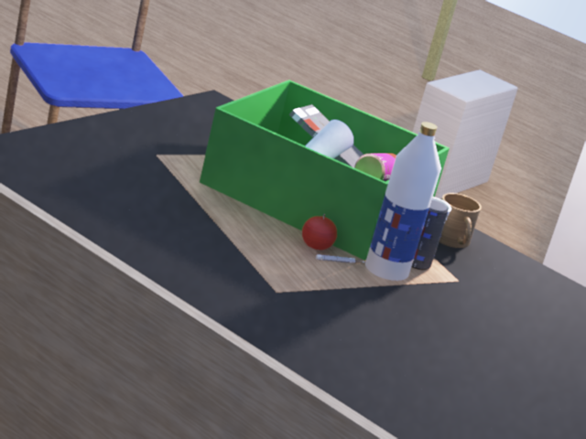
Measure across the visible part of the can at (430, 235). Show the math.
True span ≈ 13.9 cm
Edge pixels: (420, 269), (440, 202)
Span in the image = √((440 − 420)² + (269 − 202)²) = 70 px
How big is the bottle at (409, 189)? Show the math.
True span ≈ 31.8 cm
Edge pixels: (383, 278), (430, 123)
Span in the image = √((430 − 383)² + (278 − 123)²) = 162 px
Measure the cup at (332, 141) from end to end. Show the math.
True span ≈ 6.1 cm
Edge pixels: (321, 130), (342, 152)
Span in the image = √((342 − 321)² + (152 − 130)²) = 30 px
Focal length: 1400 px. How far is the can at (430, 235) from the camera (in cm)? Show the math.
Distance = focal length × true span ÷ span in the image = 1400 × 13.9 ÷ 70 = 278.0 cm
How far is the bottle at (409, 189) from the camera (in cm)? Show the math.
Distance = focal length × true span ÷ span in the image = 1400 × 31.8 ÷ 162 = 274.8 cm
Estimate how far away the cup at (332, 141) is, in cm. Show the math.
Distance = focal length × true span ÷ span in the image = 1400 × 6.1 ÷ 30 = 284.7 cm
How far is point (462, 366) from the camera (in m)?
2.471
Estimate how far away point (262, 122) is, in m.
3.034
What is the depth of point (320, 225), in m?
2.715
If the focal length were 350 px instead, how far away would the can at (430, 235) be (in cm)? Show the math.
Distance = focal length × true span ÷ span in the image = 350 × 13.9 ÷ 70 = 69.5 cm
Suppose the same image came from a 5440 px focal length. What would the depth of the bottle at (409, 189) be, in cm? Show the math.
Distance = focal length × true span ÷ span in the image = 5440 × 31.8 ÷ 162 = 1067.9 cm
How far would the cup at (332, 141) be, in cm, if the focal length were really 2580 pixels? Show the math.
Distance = focal length × true span ÷ span in the image = 2580 × 6.1 ÷ 30 = 524.6 cm
